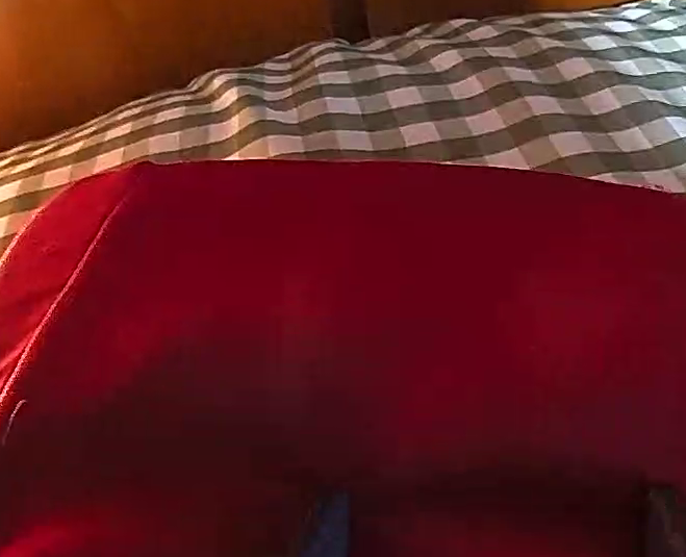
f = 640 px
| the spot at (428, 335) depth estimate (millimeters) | 101 |
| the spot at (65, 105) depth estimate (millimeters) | 426 |
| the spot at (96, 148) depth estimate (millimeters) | 329 |
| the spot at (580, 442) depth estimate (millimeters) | 90 |
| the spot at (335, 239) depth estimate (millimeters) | 117 |
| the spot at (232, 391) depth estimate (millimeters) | 104 |
